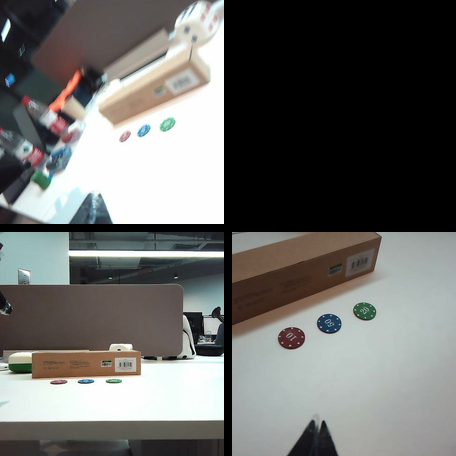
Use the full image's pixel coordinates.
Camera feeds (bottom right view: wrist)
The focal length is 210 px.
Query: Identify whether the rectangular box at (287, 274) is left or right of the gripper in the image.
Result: left
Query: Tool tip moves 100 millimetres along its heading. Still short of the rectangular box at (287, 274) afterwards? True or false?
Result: True
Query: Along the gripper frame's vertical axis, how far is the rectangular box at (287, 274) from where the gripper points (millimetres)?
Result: up: 19
